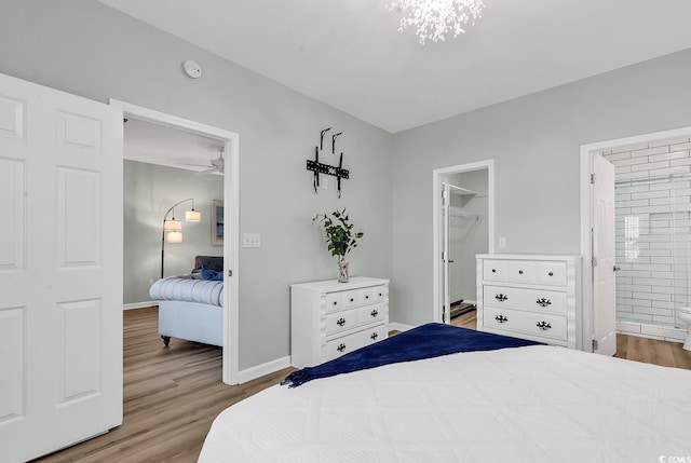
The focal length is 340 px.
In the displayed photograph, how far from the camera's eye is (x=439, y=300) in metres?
4.10

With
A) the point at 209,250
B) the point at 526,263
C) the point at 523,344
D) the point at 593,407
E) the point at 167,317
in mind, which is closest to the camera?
the point at 593,407

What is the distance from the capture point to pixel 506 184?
11.8ft

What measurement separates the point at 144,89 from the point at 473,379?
261 cm

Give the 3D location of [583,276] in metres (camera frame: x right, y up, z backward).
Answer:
(2.12, -0.40, -3.06)

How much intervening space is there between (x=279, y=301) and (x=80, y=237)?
1609 mm

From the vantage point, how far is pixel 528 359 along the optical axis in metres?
1.52

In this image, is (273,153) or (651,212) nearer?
(273,153)

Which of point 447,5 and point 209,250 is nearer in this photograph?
point 447,5

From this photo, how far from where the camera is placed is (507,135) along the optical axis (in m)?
3.59

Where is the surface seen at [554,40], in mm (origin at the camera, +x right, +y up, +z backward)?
(1536, 1405, -2527)

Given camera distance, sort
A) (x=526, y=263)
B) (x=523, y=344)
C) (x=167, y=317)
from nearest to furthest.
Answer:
(x=523, y=344) < (x=526, y=263) < (x=167, y=317)

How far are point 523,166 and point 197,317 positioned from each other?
3.72 meters

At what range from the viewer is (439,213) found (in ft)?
13.6

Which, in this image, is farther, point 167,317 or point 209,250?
point 209,250

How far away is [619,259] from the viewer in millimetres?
4414

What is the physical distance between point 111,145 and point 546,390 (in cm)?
256

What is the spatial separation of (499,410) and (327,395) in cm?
55

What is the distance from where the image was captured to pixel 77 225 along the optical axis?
196cm

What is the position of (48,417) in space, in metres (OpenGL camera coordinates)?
(-1.58, -0.99, -1.83)

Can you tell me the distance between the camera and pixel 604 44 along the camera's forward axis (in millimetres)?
2594

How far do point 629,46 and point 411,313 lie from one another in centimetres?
327

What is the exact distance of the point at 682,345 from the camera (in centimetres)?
375
